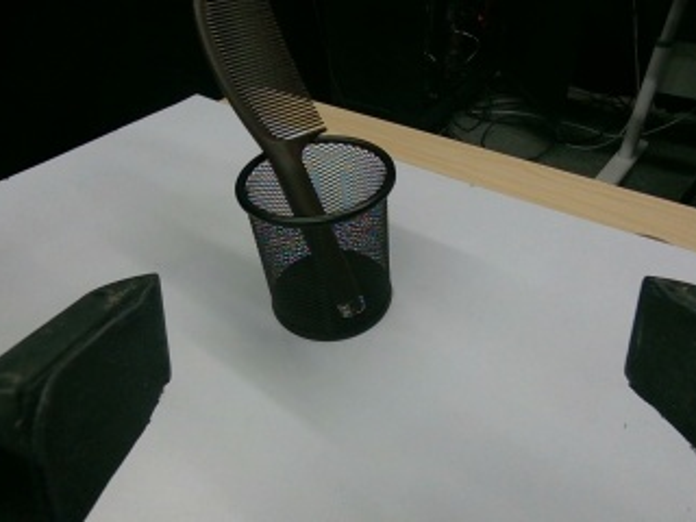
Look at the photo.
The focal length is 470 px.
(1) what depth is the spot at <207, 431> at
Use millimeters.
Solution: Approximately 260 mm.
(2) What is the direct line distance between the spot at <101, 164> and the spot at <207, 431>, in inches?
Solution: Approximately 14.1 in.
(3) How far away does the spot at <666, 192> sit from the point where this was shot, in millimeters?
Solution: Somewhere near 1427 mm.
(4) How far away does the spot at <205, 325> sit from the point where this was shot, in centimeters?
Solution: The camera is 31.9 cm from the spot at <205, 325>.
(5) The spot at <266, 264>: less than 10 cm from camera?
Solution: No.
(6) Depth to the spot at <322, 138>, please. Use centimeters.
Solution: Roughly 29.2 cm.
